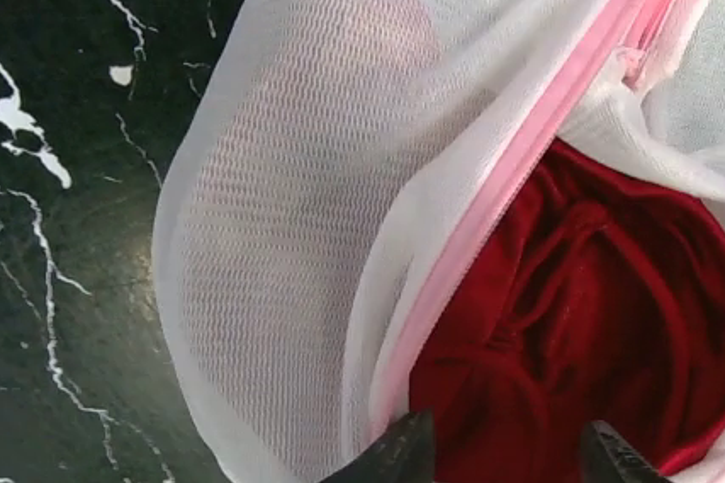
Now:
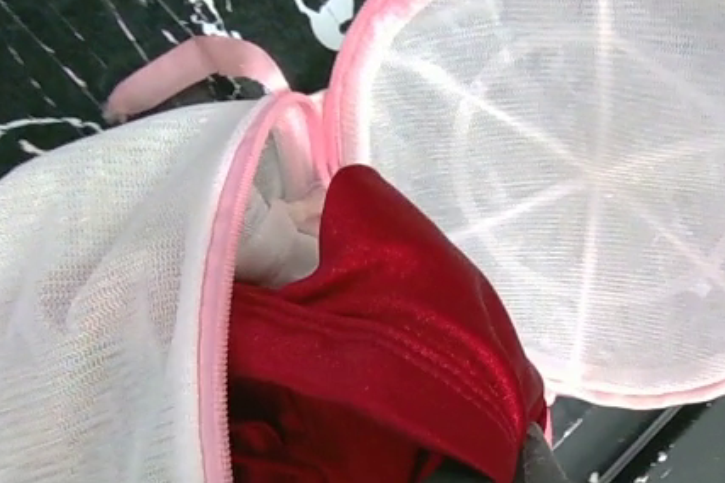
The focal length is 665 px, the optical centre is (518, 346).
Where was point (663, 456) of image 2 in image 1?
out of view
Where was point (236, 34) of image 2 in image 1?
out of view
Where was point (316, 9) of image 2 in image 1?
out of view
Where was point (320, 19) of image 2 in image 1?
out of view
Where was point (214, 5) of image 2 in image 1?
out of view
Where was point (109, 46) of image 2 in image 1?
out of view
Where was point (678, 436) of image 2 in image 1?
out of view
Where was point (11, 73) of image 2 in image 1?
out of view
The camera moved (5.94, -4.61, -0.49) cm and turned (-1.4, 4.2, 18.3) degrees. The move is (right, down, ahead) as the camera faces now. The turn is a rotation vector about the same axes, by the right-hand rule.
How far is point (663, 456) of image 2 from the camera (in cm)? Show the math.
Same point in image 1: out of view, so can't triangulate
Depth by eye ≈ 30.8 cm
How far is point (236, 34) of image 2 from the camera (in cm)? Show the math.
Same point in image 1: out of view, so can't triangulate
Depth by eye ≈ 21.0 cm
